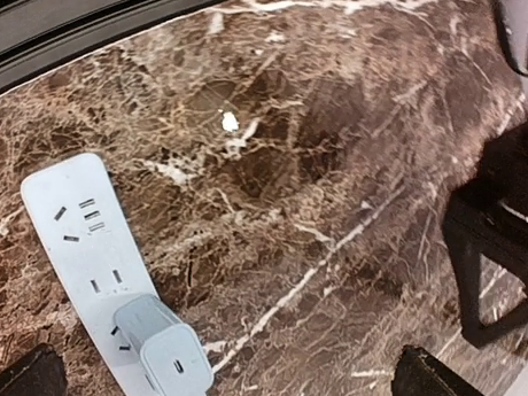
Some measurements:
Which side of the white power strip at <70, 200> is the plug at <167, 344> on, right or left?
Right.
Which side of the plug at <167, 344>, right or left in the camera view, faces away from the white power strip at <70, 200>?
Right.
